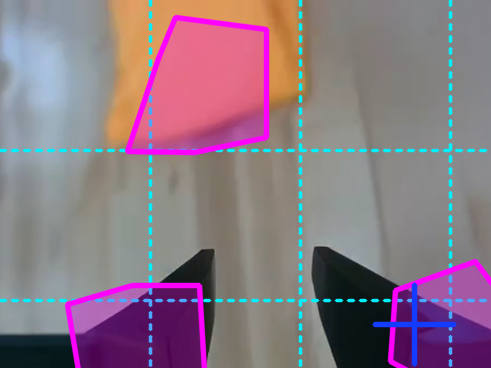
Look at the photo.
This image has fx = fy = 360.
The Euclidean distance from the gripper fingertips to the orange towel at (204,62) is 21.0 centimetres.
